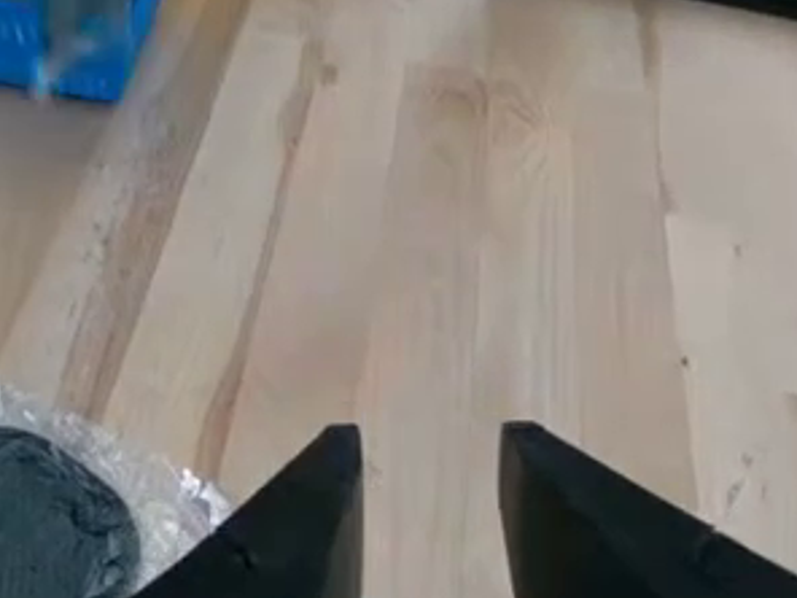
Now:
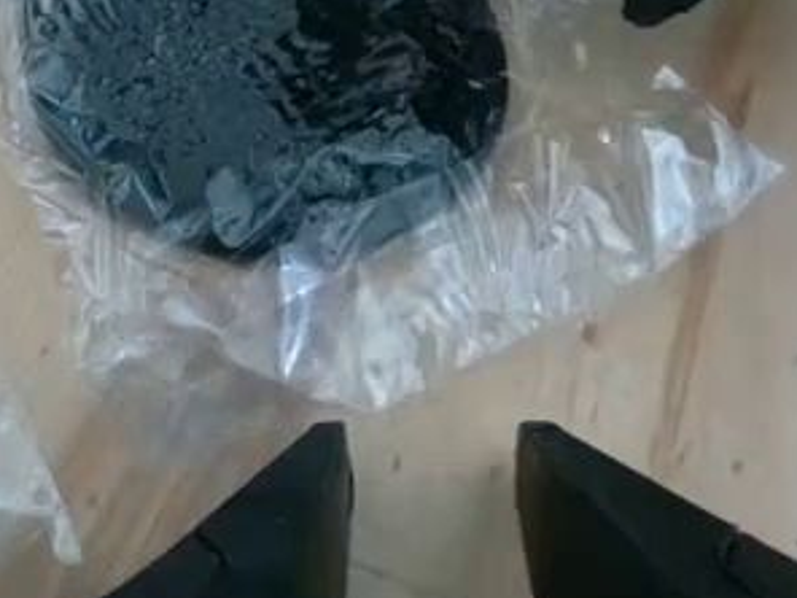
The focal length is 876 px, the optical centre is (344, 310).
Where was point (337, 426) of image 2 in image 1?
on the gripper
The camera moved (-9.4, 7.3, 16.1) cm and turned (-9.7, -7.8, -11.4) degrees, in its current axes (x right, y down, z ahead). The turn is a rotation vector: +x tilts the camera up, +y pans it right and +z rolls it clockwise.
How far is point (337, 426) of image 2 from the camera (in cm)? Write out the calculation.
In image 1: it moves with the camera, so can't triangulate
Depth ~ 10.3 cm
